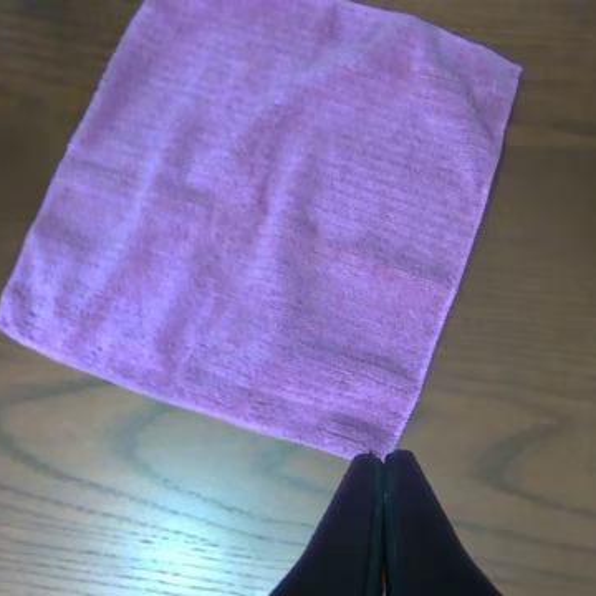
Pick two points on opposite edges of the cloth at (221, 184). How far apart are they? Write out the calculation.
Real size ≈ 28.8 cm
Edge pixels: (75, 133), (462, 270)
Size in pixels = √((462 - 75)² + (270 - 133)²) = 411 px
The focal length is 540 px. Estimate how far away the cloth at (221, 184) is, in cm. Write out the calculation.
Depth = focal length · real size / size in pixels = 540 · 28.8 / 411 = 37.8 cm
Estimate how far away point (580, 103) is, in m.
0.36
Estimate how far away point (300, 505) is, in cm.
33.4
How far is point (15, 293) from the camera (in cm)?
36.3
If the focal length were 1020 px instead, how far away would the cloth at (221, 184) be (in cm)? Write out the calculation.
Depth = focal length · real size / size in pixels = 1020 · 28.8 / 411 = 71.5 cm
